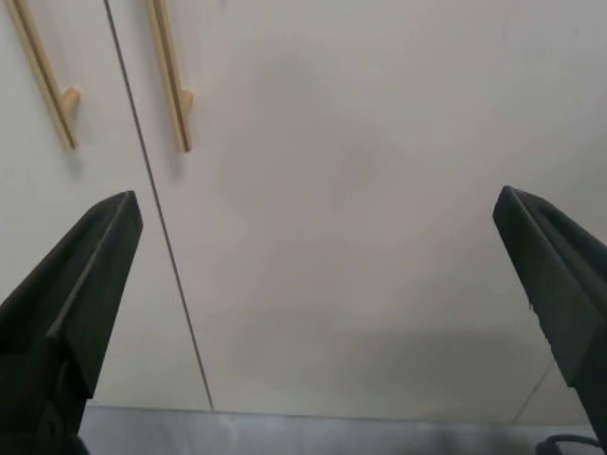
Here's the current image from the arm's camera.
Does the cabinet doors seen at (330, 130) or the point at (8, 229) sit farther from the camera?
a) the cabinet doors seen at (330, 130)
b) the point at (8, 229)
b

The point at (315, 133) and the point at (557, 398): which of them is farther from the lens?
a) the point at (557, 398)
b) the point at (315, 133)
a

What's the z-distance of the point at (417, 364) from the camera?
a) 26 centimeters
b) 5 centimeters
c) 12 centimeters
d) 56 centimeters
d

